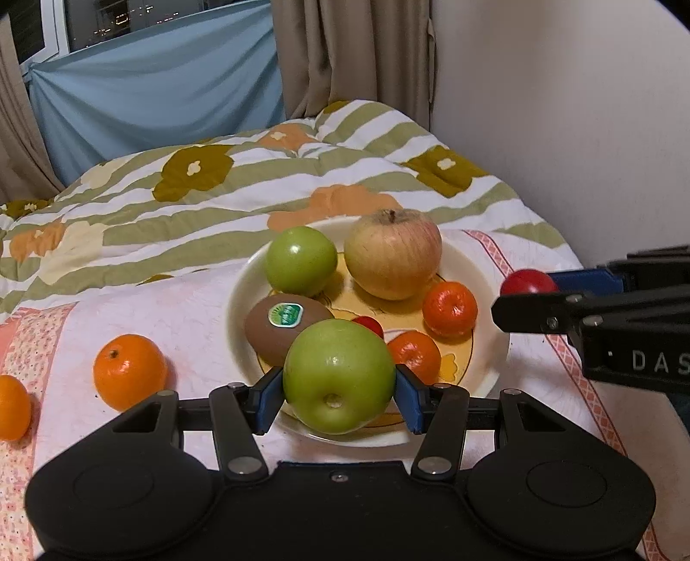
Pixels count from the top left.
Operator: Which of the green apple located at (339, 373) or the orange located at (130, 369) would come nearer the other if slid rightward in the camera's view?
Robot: The orange
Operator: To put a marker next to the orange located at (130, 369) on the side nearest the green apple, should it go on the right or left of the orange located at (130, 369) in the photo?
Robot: Right
